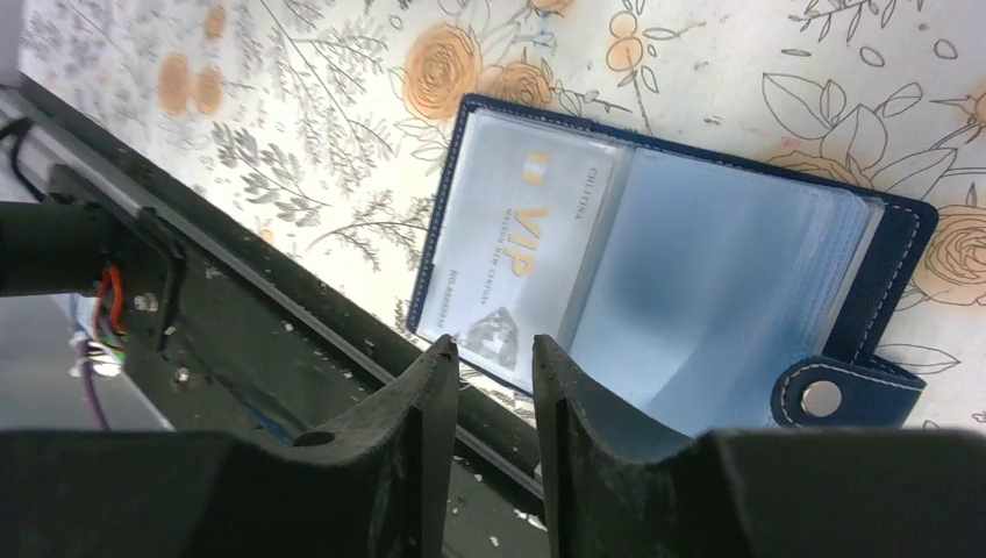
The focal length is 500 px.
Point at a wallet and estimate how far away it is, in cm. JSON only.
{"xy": [707, 267], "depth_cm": 15.0}
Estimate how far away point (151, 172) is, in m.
0.341
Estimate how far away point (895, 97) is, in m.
0.136
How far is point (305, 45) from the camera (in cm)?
25.4
